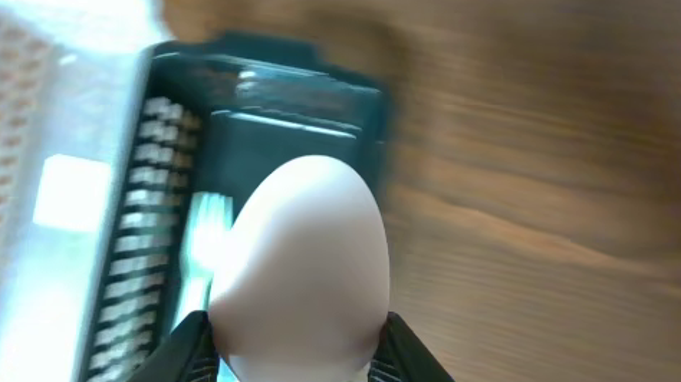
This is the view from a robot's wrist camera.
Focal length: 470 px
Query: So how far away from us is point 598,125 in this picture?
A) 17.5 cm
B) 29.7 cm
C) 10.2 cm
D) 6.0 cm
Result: B) 29.7 cm
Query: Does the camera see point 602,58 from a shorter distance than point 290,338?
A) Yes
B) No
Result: B) No
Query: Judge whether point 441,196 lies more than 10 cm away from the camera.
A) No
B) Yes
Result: B) Yes
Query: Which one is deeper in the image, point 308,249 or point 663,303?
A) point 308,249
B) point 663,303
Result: B) point 663,303
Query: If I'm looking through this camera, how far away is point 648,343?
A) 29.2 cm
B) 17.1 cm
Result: A) 29.2 cm
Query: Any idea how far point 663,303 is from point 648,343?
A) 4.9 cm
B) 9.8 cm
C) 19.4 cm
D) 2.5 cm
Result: D) 2.5 cm
